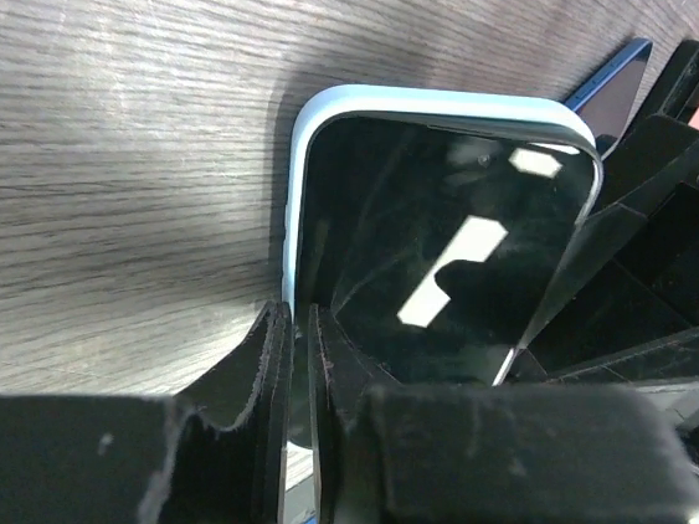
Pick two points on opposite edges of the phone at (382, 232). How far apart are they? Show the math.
Physical span ≈ 8.1 cm
Edges: (285, 225), (564, 247)
Span in the image = √((564 − 285)² + (247 − 225)²) = 280 px
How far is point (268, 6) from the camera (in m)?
0.101
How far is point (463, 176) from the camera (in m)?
0.121
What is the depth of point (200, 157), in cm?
10.9
